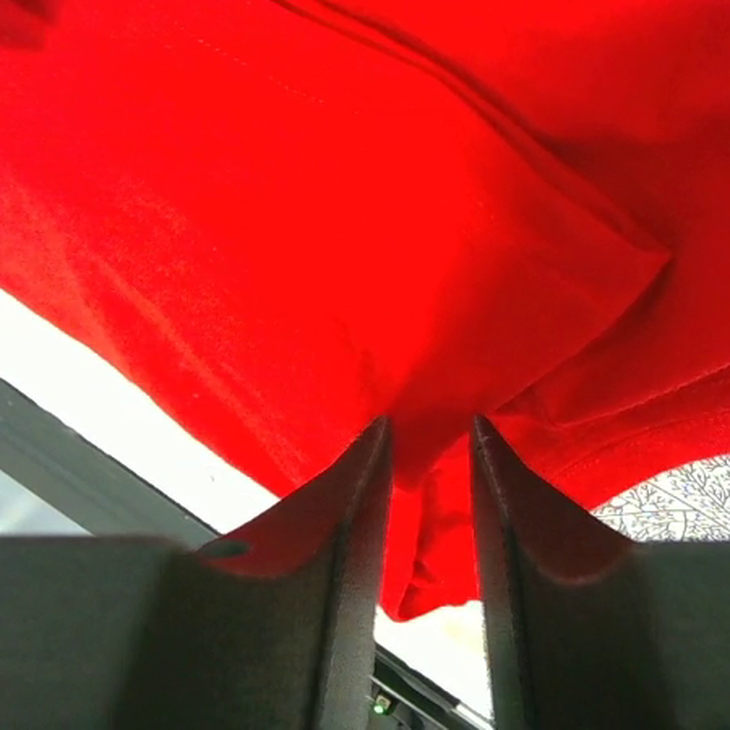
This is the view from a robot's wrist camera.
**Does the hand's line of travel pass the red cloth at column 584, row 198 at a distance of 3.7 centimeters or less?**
no

